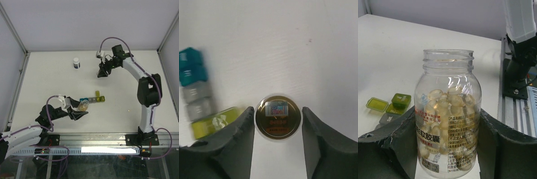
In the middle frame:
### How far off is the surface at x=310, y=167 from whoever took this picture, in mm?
110 mm

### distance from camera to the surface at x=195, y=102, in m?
0.274 m

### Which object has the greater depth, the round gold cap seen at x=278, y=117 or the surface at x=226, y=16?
The surface at x=226, y=16

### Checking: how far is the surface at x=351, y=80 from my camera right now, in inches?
9.5 in

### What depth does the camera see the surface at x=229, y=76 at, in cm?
28.9 cm

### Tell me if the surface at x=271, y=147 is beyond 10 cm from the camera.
Yep

